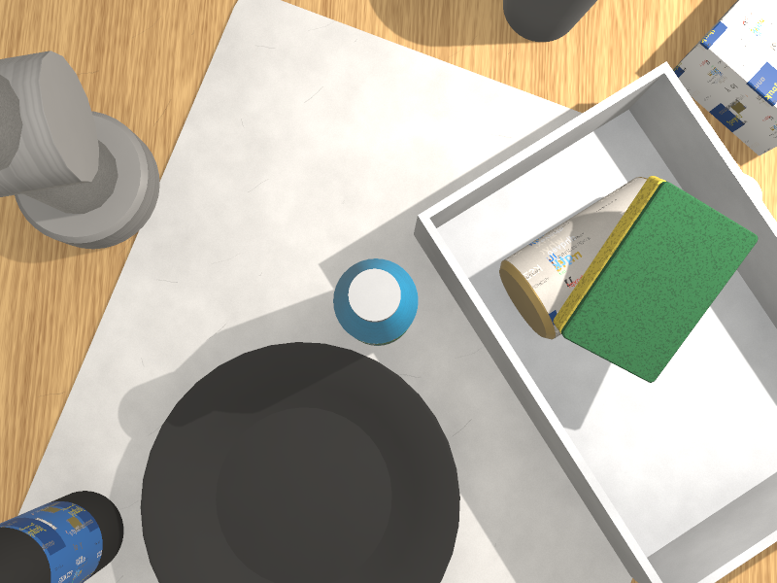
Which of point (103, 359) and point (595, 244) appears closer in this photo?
point (595, 244)

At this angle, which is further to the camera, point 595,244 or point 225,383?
point 225,383

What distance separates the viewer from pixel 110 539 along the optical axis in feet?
1.652

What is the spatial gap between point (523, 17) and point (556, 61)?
0.051 m

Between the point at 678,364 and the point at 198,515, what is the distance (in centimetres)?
37.3

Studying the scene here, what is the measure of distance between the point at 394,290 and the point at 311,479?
0.638ft

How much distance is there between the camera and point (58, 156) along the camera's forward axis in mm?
393

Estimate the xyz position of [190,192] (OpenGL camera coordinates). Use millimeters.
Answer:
(-153, 76, -553)

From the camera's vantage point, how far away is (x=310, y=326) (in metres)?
0.544

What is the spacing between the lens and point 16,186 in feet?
1.337

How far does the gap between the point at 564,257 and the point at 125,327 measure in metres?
0.328

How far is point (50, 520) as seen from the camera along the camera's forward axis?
0.449m

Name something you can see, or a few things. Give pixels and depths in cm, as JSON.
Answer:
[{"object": "bottle", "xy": [376, 301], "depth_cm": 40.8}, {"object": "sponge", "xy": [654, 279], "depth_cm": 45.0}]

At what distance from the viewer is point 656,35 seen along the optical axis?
0.568 m

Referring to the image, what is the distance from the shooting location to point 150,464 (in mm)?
509

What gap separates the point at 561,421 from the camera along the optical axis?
1.754ft

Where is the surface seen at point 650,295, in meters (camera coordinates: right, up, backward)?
(0.166, -0.003, -0.453)
